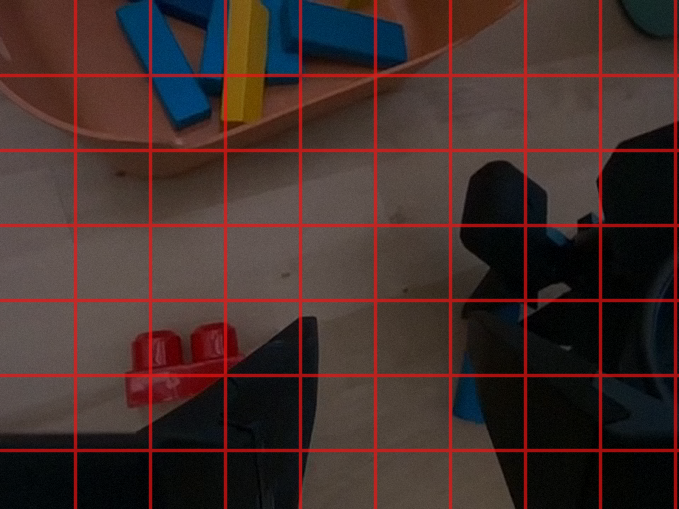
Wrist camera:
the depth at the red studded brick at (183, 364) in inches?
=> 9.7
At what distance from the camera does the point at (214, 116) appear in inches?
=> 11.4
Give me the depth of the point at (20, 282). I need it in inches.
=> 9.9
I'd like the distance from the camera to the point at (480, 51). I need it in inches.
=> 14.2
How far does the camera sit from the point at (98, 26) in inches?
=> 10.9
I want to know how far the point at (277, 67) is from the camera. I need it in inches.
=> 11.5
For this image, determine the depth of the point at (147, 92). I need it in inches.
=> 11.0
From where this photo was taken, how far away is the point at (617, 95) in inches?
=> 15.8
